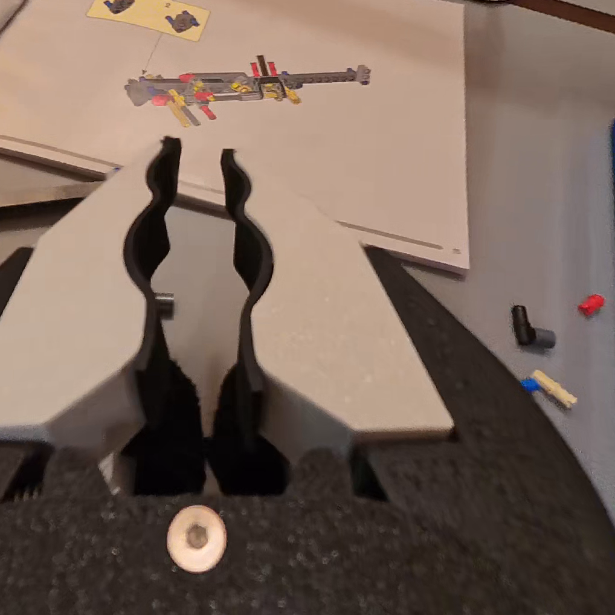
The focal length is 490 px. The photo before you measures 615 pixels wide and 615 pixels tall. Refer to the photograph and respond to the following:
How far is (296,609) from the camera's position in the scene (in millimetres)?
53

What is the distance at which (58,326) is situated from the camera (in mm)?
74

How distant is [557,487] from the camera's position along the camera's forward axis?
7.1cm

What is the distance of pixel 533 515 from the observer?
6.8cm

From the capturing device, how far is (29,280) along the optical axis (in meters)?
0.08

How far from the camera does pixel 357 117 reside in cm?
25.6

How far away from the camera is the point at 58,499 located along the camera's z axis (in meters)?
0.05

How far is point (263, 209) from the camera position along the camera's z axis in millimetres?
103
